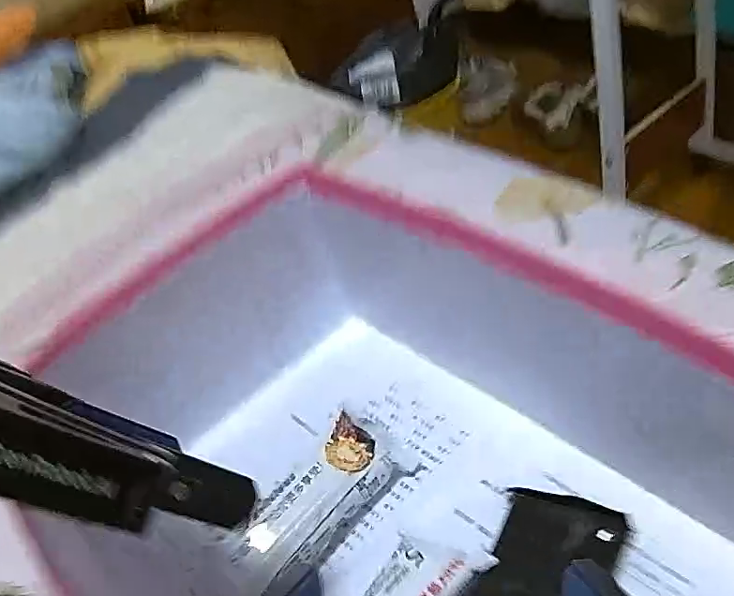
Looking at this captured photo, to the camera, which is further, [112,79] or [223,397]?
[112,79]

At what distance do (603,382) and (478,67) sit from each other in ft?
4.468

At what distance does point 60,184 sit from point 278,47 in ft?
1.457

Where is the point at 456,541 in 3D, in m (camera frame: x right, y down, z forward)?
(0.039, 0.106, 0.293)

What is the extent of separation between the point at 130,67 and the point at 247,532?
0.810 m

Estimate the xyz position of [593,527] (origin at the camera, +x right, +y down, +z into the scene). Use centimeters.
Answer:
(9.3, 9.3, 26.7)

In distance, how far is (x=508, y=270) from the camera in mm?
284

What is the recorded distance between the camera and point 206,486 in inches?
8.25

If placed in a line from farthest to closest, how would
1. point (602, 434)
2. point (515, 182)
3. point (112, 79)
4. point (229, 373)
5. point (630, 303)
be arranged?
1. point (112, 79)
2. point (515, 182)
3. point (229, 373)
4. point (602, 434)
5. point (630, 303)

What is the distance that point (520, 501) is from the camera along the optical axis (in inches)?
11.26

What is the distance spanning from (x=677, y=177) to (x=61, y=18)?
1095mm

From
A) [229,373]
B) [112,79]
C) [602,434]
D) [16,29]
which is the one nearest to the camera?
[602,434]

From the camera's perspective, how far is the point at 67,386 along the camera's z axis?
315mm

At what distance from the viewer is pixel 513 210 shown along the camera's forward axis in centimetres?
47.6

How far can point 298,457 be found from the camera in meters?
0.353

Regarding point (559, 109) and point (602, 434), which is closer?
point (602, 434)

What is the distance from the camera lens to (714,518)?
0.255 m

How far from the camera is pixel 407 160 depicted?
57.5 centimetres

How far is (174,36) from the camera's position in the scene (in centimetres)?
100.6

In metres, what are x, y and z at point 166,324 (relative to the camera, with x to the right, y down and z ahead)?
(-0.101, 0.011, 0.342)

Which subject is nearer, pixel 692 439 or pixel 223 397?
pixel 692 439

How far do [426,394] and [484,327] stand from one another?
0.061 metres

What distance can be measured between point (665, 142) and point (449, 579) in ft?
3.395
